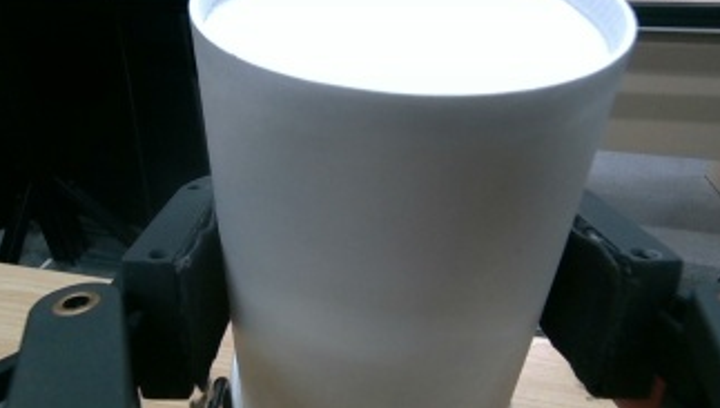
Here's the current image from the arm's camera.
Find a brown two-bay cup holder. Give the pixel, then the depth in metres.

not visible

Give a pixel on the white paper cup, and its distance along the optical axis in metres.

<402, 192>, 0.050 m

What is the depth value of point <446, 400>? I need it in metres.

0.072 m

